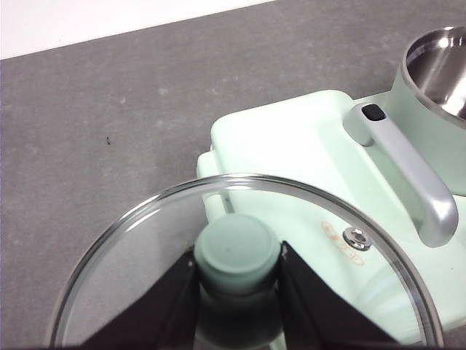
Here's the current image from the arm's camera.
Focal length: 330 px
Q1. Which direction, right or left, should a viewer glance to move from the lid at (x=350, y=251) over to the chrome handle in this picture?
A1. right

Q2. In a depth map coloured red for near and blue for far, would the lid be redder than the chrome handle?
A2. yes

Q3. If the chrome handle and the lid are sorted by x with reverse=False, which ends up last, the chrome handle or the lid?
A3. the chrome handle

